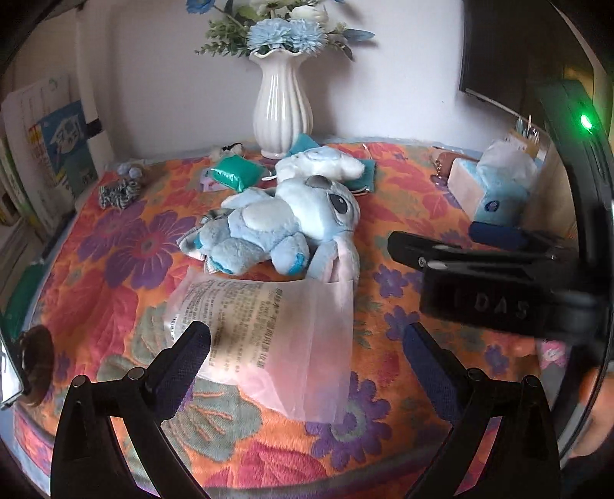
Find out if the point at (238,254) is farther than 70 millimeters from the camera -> yep
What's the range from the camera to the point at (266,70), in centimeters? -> It's roughly 25.0 centimeters from the lens.
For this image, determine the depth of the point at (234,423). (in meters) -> Approximately 0.102 meters.
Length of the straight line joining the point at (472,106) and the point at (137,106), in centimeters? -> ~76.5 centimeters
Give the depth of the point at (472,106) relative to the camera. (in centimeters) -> The camera is 39.3 centimeters from the point at (472,106).
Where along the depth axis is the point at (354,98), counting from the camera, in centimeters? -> It's 38.7 centimeters away.
